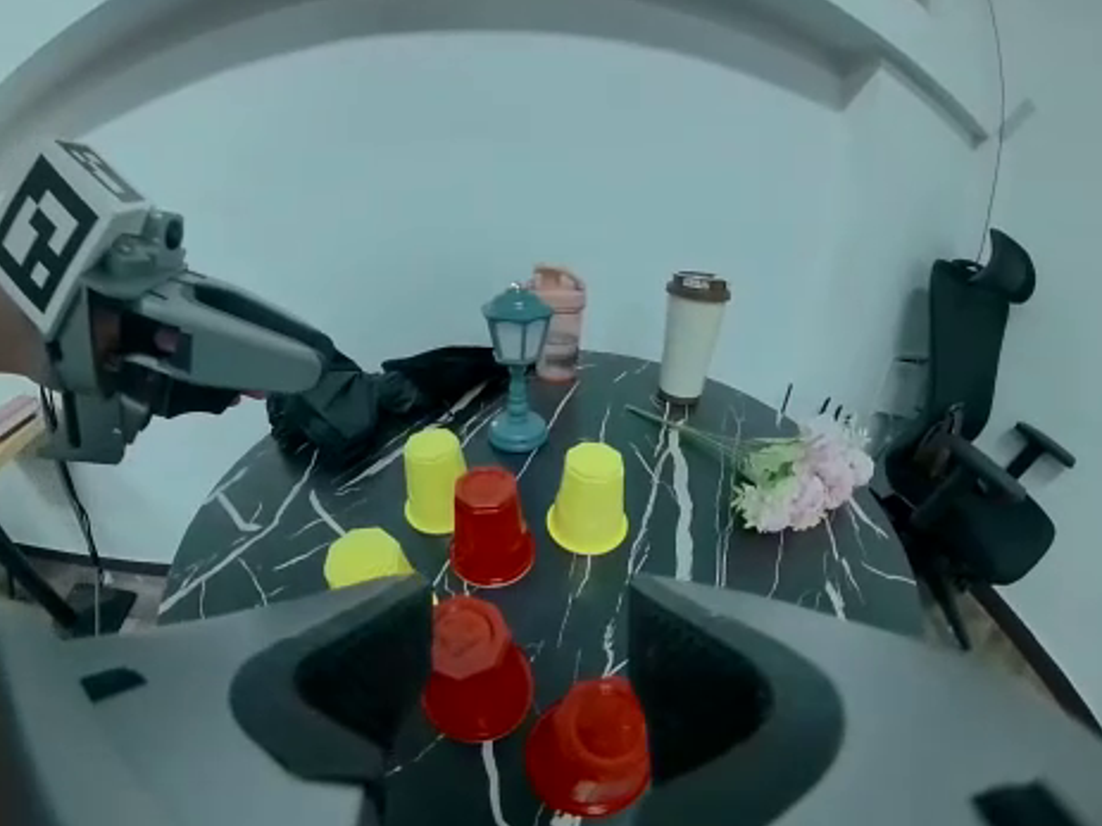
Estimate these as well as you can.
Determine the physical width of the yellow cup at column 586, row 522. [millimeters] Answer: It measures about 55 mm.
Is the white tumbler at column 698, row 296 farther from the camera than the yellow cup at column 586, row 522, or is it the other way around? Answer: That's the white tumbler.
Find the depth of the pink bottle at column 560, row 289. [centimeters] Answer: The pink bottle at column 560, row 289 sits about 53.3 cm away.
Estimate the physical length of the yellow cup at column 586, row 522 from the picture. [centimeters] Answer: Best guess, 9.5 cm.
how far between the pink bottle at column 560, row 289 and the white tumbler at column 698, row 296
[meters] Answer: Best guess: 0.203 m.
